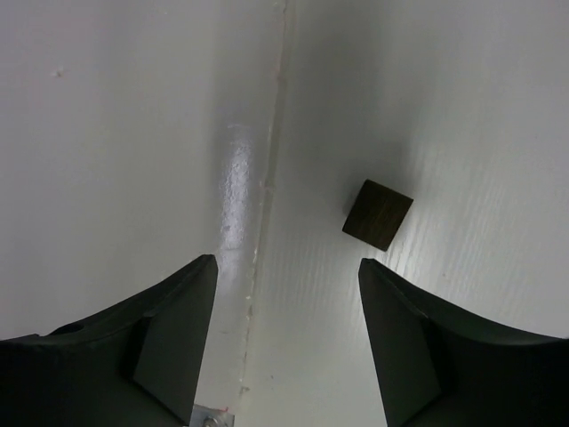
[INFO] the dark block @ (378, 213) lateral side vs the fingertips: right
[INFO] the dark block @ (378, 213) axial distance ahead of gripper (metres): 0.05
